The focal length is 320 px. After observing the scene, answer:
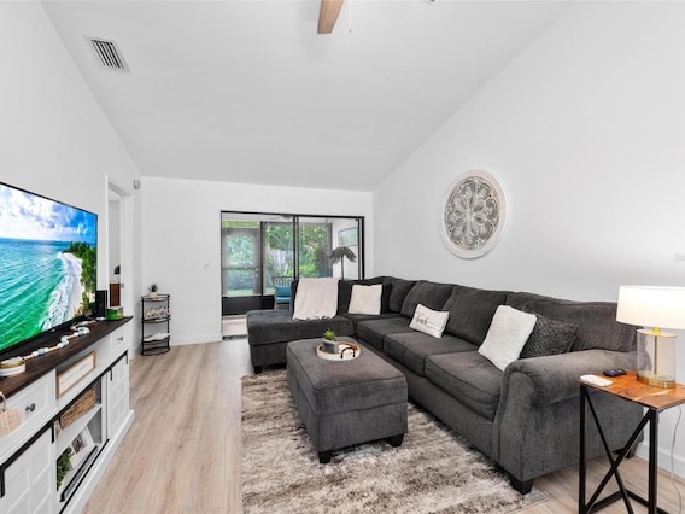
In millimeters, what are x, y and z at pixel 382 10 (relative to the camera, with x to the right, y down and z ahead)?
(289, -1803, 2319)

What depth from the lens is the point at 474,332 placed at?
2.77 m

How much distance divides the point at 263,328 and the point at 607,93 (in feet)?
11.6

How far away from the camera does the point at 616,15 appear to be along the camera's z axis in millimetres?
2221

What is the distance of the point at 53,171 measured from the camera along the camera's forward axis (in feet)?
6.83

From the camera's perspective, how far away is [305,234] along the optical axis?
17.7 feet

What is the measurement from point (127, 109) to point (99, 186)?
0.80 m

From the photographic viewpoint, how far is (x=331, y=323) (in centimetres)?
375

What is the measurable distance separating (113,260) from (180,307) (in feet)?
3.61

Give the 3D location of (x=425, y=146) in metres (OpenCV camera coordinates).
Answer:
(1.06, -1.44, 4.15)

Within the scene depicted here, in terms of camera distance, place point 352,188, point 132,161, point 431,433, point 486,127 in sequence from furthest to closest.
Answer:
1. point 352,188
2. point 132,161
3. point 486,127
4. point 431,433

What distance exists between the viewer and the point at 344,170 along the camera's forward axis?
472cm

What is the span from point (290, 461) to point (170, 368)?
2262mm

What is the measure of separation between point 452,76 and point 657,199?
6.39ft

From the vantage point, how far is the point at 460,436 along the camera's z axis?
2.24 metres

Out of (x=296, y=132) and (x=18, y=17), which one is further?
(x=296, y=132)

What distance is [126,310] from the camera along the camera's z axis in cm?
376

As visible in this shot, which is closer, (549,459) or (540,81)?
(549,459)

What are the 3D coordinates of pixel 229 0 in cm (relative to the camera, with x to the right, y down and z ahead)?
(-76, -173, 210)

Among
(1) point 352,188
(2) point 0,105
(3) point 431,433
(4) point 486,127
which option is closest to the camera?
(2) point 0,105

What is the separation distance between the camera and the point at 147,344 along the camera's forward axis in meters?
4.17

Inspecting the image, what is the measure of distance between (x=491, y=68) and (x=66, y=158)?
367cm
